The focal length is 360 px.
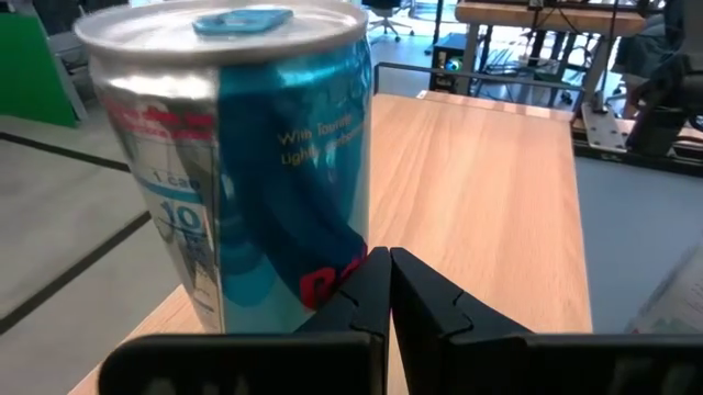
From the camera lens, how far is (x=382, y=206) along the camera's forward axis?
0.774ft

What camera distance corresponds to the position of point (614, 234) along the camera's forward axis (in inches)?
17.09

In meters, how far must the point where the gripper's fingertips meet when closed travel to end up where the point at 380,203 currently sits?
0.131

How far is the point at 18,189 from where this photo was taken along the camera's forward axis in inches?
70.34

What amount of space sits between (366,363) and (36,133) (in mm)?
3057

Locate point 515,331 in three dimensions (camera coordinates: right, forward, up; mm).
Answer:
(26, 58, -22)

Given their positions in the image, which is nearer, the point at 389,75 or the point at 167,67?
the point at 167,67

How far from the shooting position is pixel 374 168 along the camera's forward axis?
0.274 metres

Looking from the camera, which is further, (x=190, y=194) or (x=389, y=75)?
(x=389, y=75)

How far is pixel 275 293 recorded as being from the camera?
0.277 ft

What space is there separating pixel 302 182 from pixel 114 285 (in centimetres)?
156.1

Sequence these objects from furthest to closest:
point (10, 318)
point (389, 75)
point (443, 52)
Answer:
point (389, 75)
point (443, 52)
point (10, 318)

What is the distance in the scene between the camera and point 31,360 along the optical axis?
1.098m

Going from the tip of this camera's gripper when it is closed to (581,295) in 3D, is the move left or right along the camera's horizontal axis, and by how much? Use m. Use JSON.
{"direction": "right", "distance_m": 0.105}

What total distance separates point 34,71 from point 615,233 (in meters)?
2.952

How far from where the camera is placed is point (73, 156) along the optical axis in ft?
6.673

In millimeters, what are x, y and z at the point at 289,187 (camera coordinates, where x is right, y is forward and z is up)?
(-14, 73, 3)

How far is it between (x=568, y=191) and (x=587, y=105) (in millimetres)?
553

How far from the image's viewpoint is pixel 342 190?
8.3cm

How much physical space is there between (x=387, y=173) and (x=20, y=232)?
196.4cm

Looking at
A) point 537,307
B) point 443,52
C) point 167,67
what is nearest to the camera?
point 167,67

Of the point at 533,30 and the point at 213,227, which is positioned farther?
the point at 533,30

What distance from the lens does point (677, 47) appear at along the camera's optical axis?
485 millimetres

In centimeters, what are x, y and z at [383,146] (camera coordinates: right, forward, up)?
(2.4, 30.3, 4.6)

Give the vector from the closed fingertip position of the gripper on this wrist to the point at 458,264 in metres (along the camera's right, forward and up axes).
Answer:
(0.047, 0.086, -0.017)

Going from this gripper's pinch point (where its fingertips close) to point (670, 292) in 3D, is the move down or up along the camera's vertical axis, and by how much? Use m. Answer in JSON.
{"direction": "down", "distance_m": 0.051}

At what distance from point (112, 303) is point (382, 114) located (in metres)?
1.350
